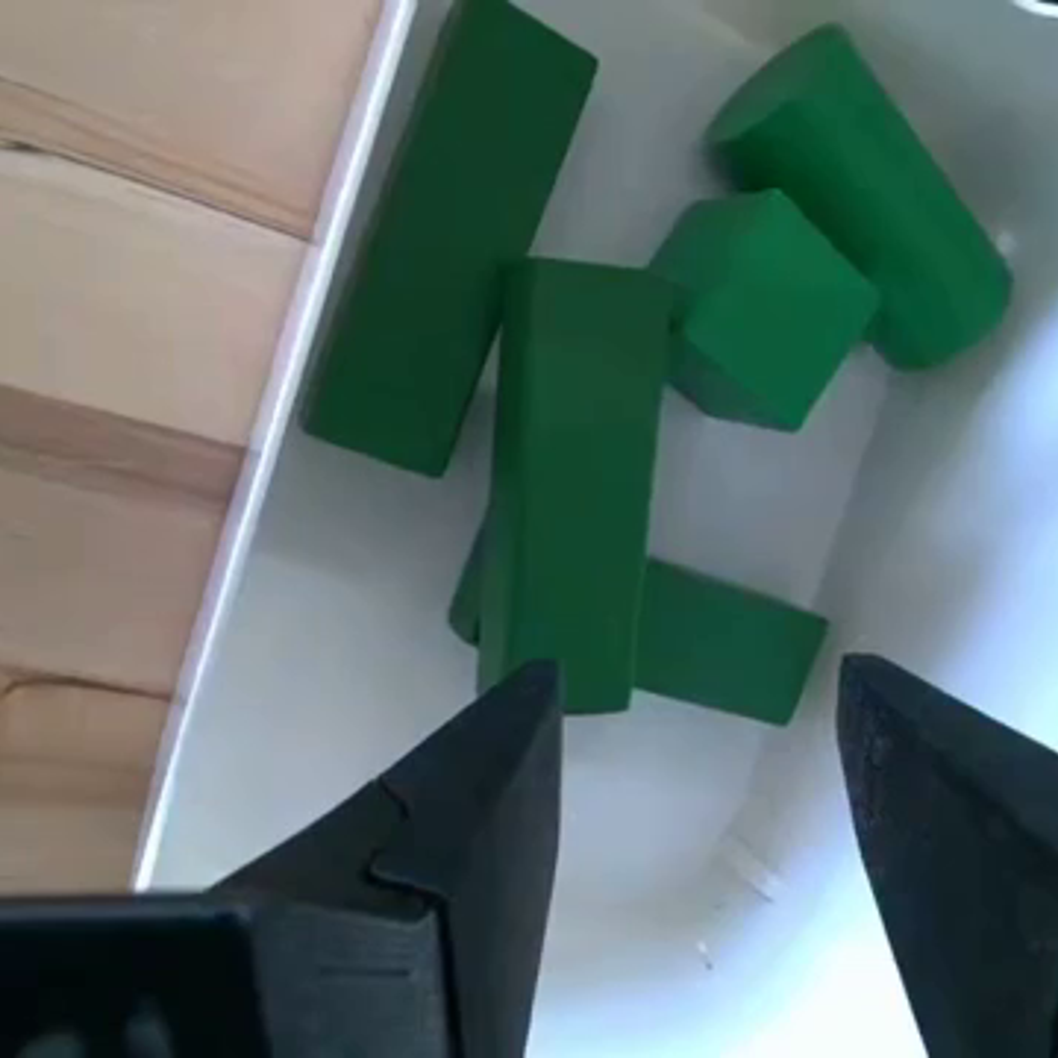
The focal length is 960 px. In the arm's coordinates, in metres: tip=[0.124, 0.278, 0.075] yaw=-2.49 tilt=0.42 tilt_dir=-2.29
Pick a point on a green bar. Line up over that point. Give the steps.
Green bar: pixel (586, 310)
Going straight down, the gripper lands at: (552, 565)
Error right in the picture ≈ 0.008 m
Error up in the picture ≈ 0.040 m
Picture right, in the arm's axes = (cos(yaw), sin(yaw)) = (cos(-2.49), sin(-2.49)) = (-0.795, -0.606)
Picture up, in the arm's axes = (-sin(yaw), cos(yaw)) = (0.606, -0.795)
Move = error right × picture right + error up × picture up = 0.008 × (-0.795, -0.606) + 0.040 × (0.606, -0.795) = (0.018, -0.037) m
Target = tip + move = (0.124, 0.278) + (0.018, -0.037) = (0.142, 0.241) m
Distance to move = √(0.018² + (-0.037)²) = 0.041 m
Lined up to begin with (within 0.02 m)? 0.041 ≥ 0.02, so no
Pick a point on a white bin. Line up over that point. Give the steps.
White bin: pixel (985, 509)
Going straight down, the gripper lands at: (552, 565)
Error right in the picture ≈ 0.090 m
Error up in the picture ≈ 0.001 m
Picture right, in the arm's axes = (cos(yaw), sin(yaw)) = (cos(-2.49), sin(-2.49)) = (-0.795, -0.606)
Picture up, in the arm's axes = (-sin(yaw), cos(yaw)) = (0.606, -0.795)
Move = error right × picture right + error up × picture up = 0.090 × (-0.795, -0.606) + 0.001 × (0.606, -0.795) = (-0.071, -0.055) m
Target = tip + move = (0.124, 0.278) + (-0.071, -0.055) = (0.053, 0.223) m
Distance to move = √((-0.071)² + (-0.055)²) = 0.090 m
Lined up to begin with (within 0.02 m)? 0.090 ≥ 0.02, so no
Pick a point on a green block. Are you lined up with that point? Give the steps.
Green block: pixel (809, 136)
Going straight down, the gripper lands at: (552, 565)
Error right in the picture ≈ 0.054 m
Error up in the picture ≈ 0.069 m
Picture right, in the arm's axes = (cos(yaw), sin(yaw)) = (cos(-2.49), sin(-2.49)) = (-0.795, -0.606)
Picture up, in the arm's axes = (-sin(yaw), cos(yaw)) = (0.606, -0.795)
Move = error right × picture right + error up × picture up = 0.054 × (-0.795, -0.606) + 0.069 × (0.606, -0.795) = (-0.001, -0.088) m
Target = tip + move = (0.124, 0.278) + (-0.001, -0.088) = (0.123, 0.190) m
Distance to move = √((-0.001)² + (-0.088)²) = 0.088 m
Lined up (within 0.02 m)? 0.088 ≥ 0.02, so no
